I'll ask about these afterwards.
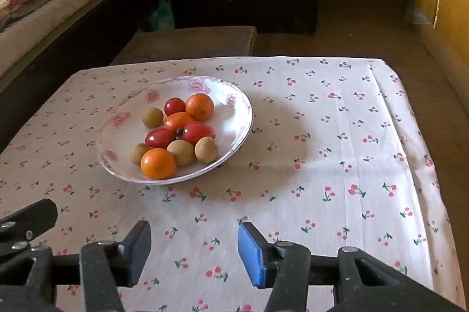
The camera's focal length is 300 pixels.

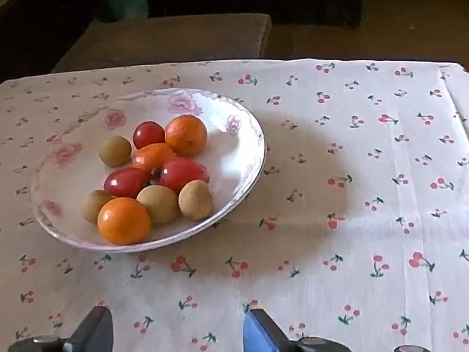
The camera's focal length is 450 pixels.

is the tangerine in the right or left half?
left
